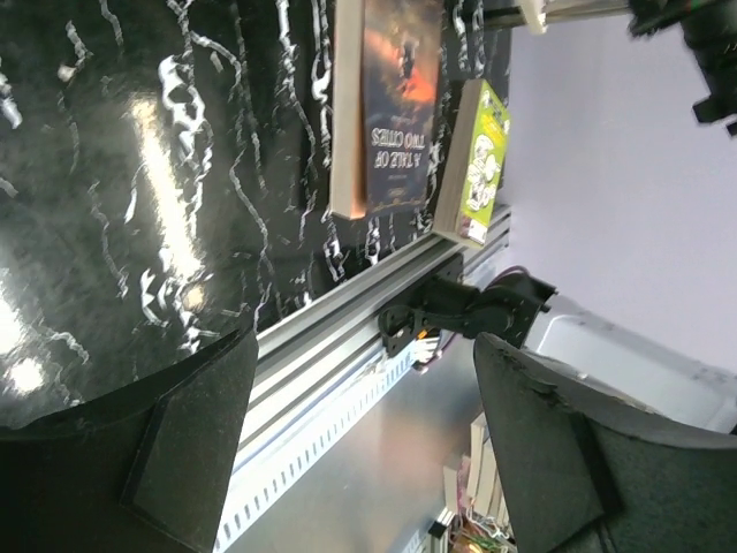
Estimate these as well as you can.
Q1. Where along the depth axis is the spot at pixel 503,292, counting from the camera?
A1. The range from the camera to the spot at pixel 503,292 is 20 in.

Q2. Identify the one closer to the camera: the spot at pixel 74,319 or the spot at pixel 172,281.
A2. Comparing the spot at pixel 74,319 and the spot at pixel 172,281, the smaller distance from the camera belongs to the spot at pixel 74,319.

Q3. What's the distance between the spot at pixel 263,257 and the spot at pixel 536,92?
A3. The distance from the spot at pixel 263,257 to the spot at pixel 536,92 is 22 in.

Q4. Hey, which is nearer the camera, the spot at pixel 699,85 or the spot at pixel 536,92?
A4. From the camera's viewpoint, the closer of the spot at pixel 699,85 and the spot at pixel 536,92 is the spot at pixel 699,85.

